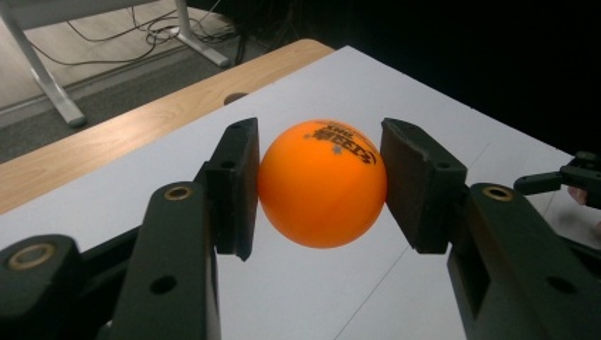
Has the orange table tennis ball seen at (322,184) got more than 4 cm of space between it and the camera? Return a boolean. True
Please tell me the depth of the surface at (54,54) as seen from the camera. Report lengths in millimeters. 1697 mm.
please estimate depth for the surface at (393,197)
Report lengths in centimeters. 10.2 cm.
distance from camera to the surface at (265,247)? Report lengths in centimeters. 29.6 cm.
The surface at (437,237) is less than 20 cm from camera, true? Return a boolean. True
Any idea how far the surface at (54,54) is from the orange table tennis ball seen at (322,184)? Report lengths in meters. 2.210 m.
